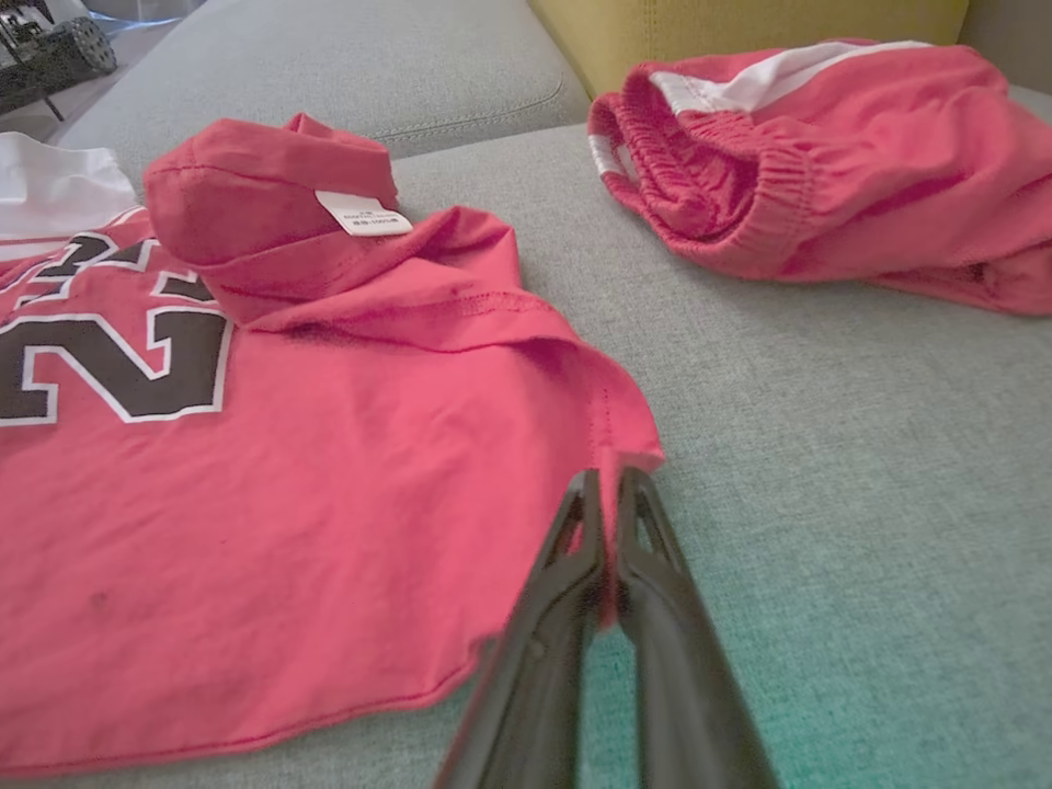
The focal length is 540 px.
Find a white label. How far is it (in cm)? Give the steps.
Location: (362, 215)
Edge pixels: (328, 211), (410, 224)
Apparent size = √((410 - 328)² + (224 - 211)²) = 83 px
Physical size ≈ 2.8 cm
Depth = focal length · physical size / apparent size = 540 · 2.8 / 83 = 18.2 cm
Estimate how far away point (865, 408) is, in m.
0.158
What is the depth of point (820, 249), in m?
0.170
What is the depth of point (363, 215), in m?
0.192
